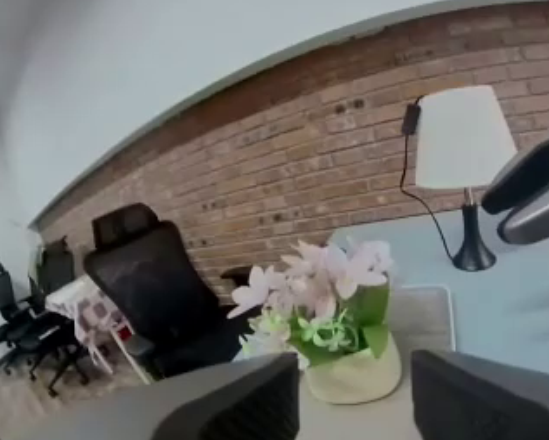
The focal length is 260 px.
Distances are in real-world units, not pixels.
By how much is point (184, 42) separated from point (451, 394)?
121.7 cm

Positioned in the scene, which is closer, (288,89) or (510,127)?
(510,127)

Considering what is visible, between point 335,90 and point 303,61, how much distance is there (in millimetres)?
163

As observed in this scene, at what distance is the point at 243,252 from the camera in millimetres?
1263

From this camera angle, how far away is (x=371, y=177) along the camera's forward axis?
87.1 cm

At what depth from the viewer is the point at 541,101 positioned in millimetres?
507

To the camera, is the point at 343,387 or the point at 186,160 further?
the point at 186,160

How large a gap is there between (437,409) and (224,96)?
1188mm

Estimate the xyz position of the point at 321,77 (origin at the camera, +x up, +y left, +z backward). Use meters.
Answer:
(0.508, -0.147, -0.851)

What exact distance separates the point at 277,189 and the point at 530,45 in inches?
41.41

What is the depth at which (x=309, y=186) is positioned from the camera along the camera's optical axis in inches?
39.33

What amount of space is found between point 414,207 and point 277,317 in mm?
761

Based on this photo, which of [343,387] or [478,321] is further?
[478,321]

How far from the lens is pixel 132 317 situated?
43.86 inches

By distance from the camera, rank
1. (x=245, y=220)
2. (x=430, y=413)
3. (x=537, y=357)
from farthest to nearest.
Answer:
(x=245, y=220)
(x=537, y=357)
(x=430, y=413)

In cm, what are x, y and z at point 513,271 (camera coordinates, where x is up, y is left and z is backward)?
(-10.1, -45.6, -36.6)

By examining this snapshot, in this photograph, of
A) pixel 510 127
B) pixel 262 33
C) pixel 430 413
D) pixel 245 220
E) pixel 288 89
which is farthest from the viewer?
pixel 245 220

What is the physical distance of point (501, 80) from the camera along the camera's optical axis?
560 mm

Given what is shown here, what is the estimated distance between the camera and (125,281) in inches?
45.86

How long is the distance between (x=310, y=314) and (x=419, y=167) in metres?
0.351

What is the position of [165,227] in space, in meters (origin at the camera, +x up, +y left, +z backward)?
(-0.038, 0.574, -1.377)

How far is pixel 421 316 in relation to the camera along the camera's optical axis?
1.163ft

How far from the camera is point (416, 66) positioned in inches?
27.01
